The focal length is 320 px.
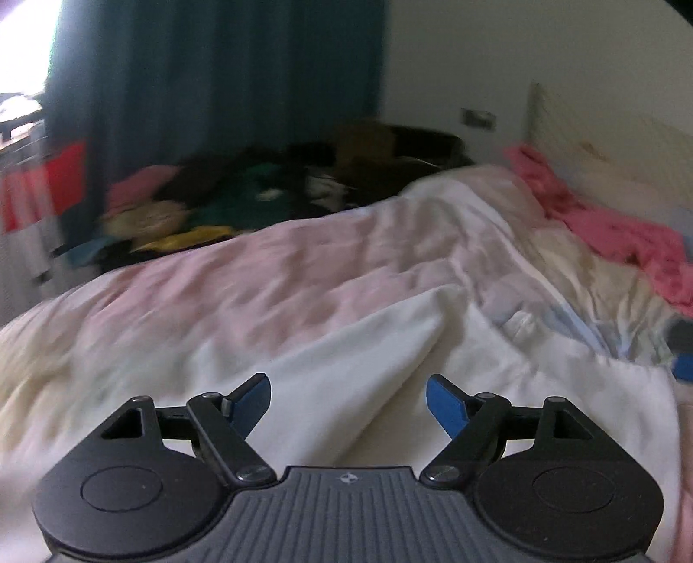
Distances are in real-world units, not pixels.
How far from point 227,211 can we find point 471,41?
55.54 inches

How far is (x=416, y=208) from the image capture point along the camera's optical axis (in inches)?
21.85

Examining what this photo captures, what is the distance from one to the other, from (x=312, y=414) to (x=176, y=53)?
1.46 m

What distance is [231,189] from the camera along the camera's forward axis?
1019 millimetres

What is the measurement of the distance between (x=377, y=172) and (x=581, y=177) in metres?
0.80

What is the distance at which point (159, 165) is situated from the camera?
1.08 metres

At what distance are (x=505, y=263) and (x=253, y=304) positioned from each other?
380mm

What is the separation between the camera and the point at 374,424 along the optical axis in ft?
0.74

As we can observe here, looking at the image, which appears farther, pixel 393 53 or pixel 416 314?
pixel 393 53

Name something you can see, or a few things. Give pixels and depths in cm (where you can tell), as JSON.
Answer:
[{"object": "bright pink cloth", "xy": [607, 221], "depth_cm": 60.3}, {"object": "dark teal curtain", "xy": [217, 74], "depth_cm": 105.9}, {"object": "headboard", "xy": [615, 143]}, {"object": "white garment", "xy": [347, 347], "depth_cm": 30.0}]

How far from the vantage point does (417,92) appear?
4.918ft

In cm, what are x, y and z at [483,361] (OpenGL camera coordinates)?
(12.0, -5.4, -27.3)

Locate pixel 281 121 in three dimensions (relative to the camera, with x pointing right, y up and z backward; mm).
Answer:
(-328, 875, -1373)

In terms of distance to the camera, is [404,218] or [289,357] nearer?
[289,357]

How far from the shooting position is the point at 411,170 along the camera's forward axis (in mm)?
1165

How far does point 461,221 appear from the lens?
0.57 metres

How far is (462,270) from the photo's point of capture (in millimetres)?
449

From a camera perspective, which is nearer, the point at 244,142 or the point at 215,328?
the point at 215,328
